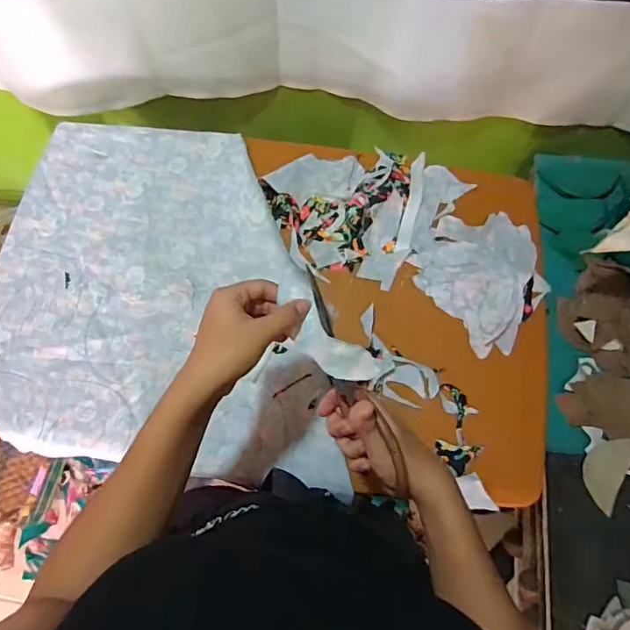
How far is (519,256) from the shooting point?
0.693 meters

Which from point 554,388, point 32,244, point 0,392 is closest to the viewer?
point 0,392

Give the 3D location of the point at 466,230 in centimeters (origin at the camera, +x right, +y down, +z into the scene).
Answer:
(21.1, -11.9, 69.8)

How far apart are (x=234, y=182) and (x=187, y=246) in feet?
0.392

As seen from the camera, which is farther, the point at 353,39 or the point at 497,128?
the point at 497,128

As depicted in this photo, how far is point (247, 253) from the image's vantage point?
67.0 cm

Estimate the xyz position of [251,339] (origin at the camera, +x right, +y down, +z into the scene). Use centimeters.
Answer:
(-5.1, 1.9, 38.7)

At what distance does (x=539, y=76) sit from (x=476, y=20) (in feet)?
0.483

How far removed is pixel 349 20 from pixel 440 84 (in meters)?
0.178

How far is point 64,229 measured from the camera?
0.679 meters

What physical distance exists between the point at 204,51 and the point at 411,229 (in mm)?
444

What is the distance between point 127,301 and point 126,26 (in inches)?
16.48

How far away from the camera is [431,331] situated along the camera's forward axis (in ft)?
2.181

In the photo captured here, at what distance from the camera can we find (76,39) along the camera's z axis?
0.734 meters

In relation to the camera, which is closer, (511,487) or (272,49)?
(511,487)

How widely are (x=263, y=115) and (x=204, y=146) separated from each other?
266 mm

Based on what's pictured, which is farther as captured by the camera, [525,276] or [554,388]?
[554,388]

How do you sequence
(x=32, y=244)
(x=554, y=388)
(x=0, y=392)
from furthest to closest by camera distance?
(x=554, y=388)
(x=32, y=244)
(x=0, y=392)

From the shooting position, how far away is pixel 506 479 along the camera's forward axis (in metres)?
0.606

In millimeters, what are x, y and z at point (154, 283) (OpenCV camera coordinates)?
(-217, -42, 651)

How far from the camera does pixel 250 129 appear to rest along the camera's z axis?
98.0cm

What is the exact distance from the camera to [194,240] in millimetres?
680

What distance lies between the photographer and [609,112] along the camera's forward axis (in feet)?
2.777
